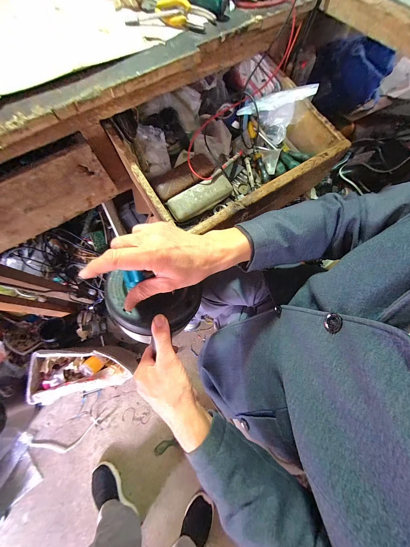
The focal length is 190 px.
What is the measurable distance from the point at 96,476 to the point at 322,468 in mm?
1024

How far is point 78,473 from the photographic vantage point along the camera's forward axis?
80.2cm

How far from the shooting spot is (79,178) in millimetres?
387

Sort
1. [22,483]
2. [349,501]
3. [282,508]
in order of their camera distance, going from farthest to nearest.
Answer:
[22,483] > [282,508] > [349,501]

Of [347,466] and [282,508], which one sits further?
[282,508]

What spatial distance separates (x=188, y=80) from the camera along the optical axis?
0.380 metres

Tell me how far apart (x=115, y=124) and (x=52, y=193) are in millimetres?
193

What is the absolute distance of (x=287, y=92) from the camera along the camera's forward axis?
0.355m

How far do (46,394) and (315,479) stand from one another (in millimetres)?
945

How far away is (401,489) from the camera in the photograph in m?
0.118

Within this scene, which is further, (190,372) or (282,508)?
(190,372)

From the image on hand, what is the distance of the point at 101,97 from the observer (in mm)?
289

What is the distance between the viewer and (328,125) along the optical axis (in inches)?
15.34

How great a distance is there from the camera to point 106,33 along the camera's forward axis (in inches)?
12.30

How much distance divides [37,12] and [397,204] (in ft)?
2.143

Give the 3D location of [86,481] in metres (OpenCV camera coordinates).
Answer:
(-0.491, 0.862, 0.792)

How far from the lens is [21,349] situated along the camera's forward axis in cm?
83.3

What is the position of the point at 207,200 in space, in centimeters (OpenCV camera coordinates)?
(0.4, -15.8, 41.3)

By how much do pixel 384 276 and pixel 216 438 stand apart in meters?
0.256

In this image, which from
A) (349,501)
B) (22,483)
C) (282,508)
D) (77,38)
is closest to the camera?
(349,501)

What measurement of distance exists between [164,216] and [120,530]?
3.489ft

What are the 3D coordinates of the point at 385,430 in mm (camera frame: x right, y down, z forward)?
(124, 108, 132)
